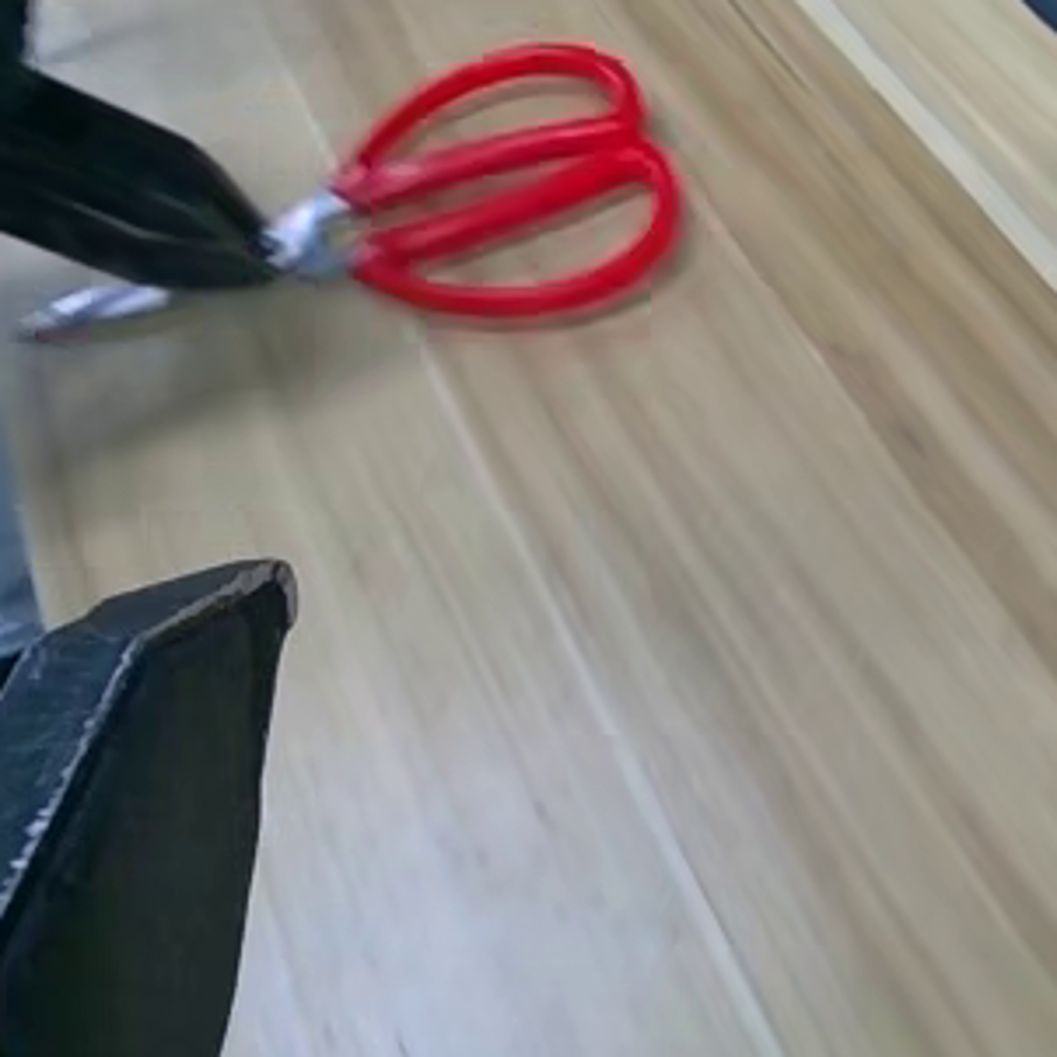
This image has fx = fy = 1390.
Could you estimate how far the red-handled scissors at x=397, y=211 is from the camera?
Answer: 35.6cm.
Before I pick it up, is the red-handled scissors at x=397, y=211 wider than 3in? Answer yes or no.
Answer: Yes.
